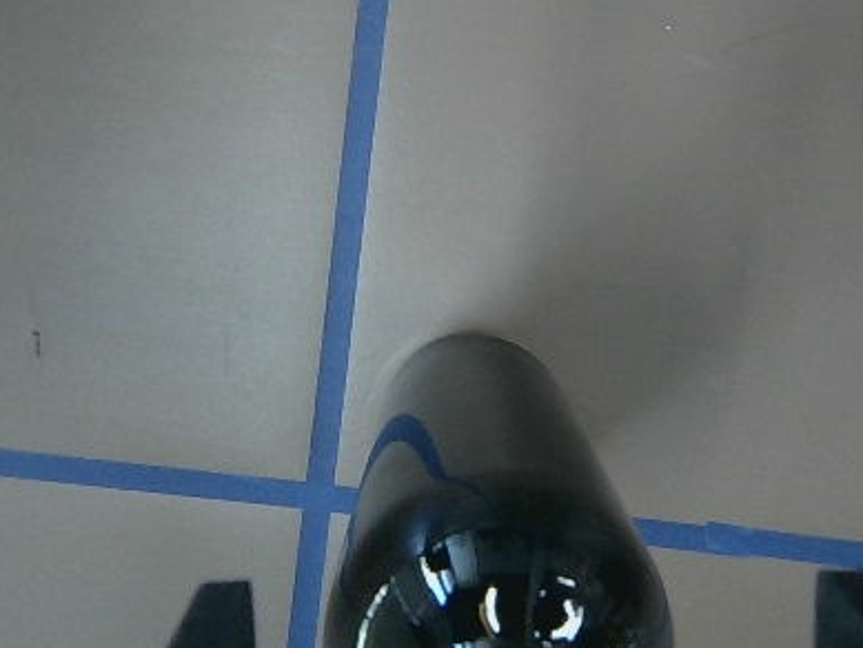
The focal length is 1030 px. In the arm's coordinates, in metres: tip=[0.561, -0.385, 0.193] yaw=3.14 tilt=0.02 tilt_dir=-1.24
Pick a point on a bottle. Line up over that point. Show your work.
Bottle: pixel (500, 615)
Spot straight below the gripper: (517, 514)
Offset right in the image ≈ -0.005 m
Offset up in the image ≈ -0.015 m
Image right, in the arm's axes = (cos(yaw), sin(yaw)) = (cos(3.14), sin(3.14)) = (-1.000, 0.002)
Image up, in the arm's axes = (-sin(yaw), cos(yaw)) = (-0.002, -1.000)
Move = offset right · image right + offset up · image up = -0.005 · (-1.000, 0.002) + (-0.015) · (-0.002, -1.000) = (0.005, 0.015) m
New position = tip + move = (0.561, -0.385) + (0.005, 0.015) = (0.566, -0.370) m
Length of the move = √(0.005² + 0.015²) = 0.016 m
Already lined up (within 0.02 m)? 0.016 < 0.02, so yes
